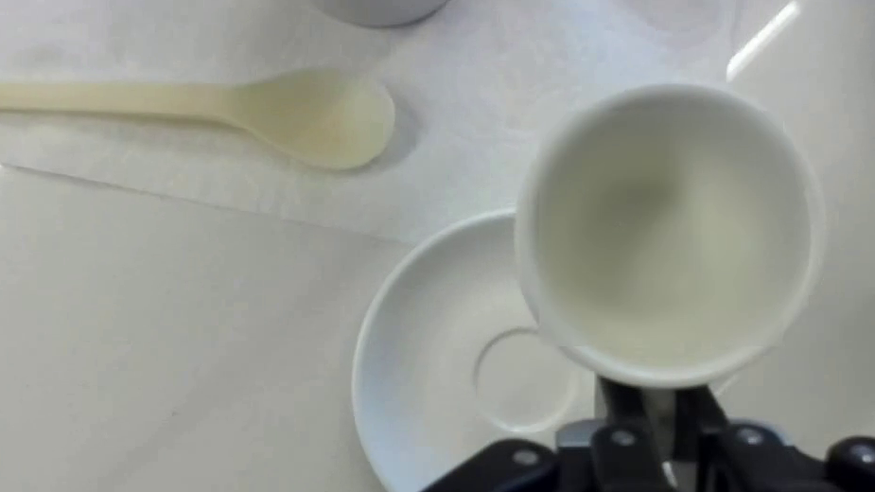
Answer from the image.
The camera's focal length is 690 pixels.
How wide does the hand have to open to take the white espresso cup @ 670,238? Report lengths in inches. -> 2.5
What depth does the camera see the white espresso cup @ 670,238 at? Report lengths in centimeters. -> 18.1
